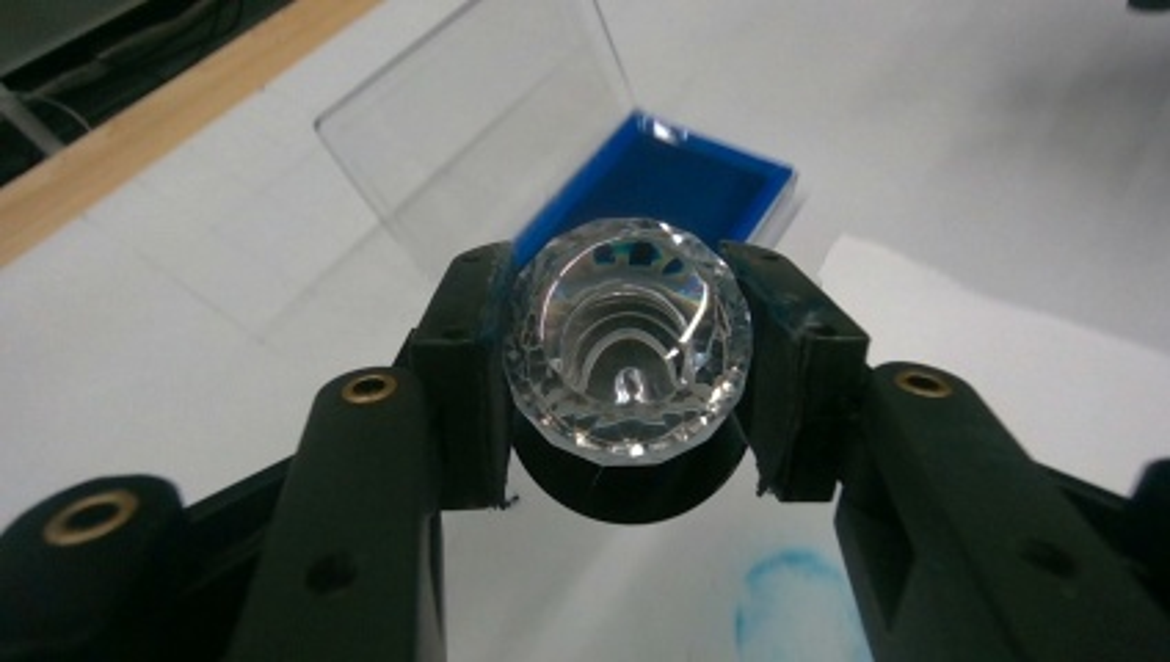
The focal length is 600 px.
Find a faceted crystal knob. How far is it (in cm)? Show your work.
Location: (627, 343)
Edges: (629, 219), (629, 462)
Size in pixels = 462 - 219 = 243 px
Physical size ≈ 3.9 cm
Distance = focal length * physical size / size in pixels = 600 * 3.9 / 243 = 9.6 cm
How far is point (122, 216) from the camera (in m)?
0.310
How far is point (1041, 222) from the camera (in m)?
0.257
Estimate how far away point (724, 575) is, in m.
0.193
